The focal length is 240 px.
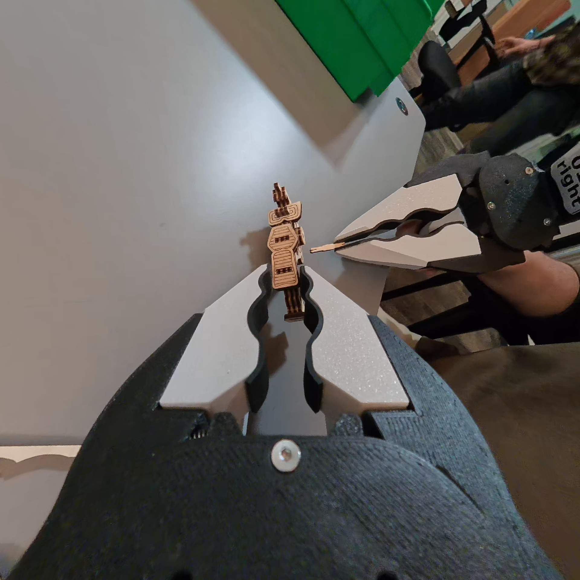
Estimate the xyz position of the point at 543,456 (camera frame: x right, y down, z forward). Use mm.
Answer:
(199, 131, 191)

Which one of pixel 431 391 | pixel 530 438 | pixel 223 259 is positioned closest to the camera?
pixel 431 391

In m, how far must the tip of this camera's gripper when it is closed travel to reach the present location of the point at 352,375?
0.092

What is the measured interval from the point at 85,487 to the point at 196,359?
3.5 centimetres

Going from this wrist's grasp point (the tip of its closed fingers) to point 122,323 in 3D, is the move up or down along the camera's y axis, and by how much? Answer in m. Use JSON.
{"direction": "down", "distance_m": 0.030}

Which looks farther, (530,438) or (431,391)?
(530,438)

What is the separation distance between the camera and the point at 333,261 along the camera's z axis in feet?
0.701

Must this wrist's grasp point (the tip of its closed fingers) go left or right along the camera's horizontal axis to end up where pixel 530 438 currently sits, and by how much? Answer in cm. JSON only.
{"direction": "right", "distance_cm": 19.9}

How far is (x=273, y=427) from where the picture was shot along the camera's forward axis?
5.64 inches

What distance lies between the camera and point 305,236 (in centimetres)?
20.3

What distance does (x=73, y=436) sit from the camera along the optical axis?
0.097m

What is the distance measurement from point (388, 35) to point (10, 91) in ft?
1.058

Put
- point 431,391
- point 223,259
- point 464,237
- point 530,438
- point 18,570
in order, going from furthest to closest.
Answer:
point 530,438, point 464,237, point 223,259, point 431,391, point 18,570

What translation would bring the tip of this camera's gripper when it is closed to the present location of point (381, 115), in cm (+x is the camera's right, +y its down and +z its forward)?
(13.4, -24.2, 20.5)

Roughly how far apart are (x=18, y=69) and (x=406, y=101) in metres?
0.524

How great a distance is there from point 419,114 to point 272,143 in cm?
41.4

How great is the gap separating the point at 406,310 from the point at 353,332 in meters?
1.620

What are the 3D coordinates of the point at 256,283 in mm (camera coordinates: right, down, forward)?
(-16, -3, 112)

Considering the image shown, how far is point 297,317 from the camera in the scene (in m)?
0.142

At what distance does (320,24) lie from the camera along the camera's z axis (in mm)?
273

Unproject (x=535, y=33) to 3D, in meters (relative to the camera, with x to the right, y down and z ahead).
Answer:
(1.414, -1.477, 1.404)

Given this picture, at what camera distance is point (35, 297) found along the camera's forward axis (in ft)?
0.335

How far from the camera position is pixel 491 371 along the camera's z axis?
26.4 centimetres

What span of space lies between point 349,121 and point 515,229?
0.737ft

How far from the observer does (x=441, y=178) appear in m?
0.180

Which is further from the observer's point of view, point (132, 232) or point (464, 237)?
point (464, 237)

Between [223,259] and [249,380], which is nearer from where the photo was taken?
[249,380]
